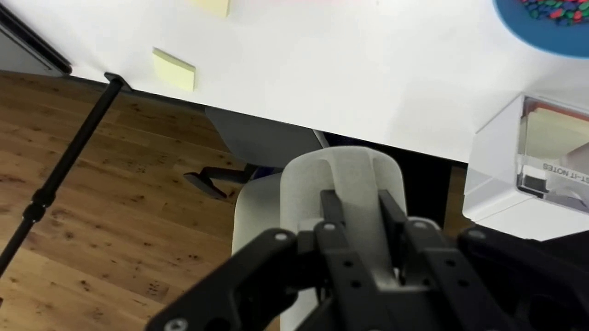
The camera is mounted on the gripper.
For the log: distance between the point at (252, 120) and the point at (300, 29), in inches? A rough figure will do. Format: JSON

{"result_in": 37}

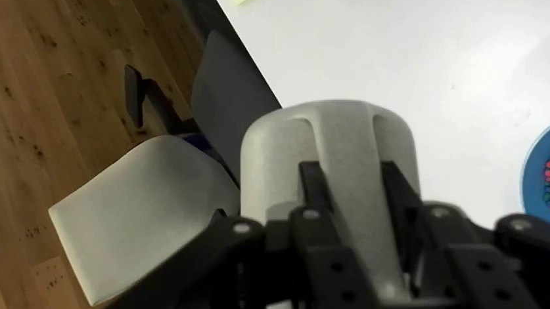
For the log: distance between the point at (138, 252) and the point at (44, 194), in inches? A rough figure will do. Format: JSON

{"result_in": 34}

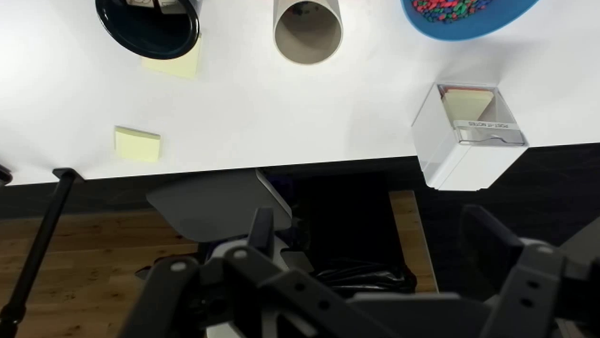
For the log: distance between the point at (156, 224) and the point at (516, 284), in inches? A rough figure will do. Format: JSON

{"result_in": 107}

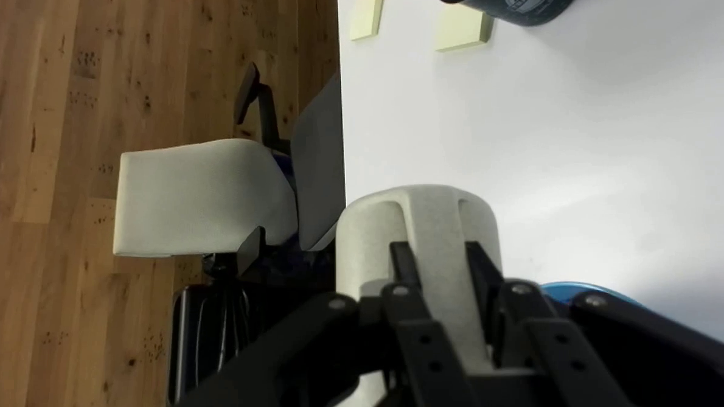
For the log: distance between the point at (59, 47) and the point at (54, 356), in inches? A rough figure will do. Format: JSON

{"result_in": 53}

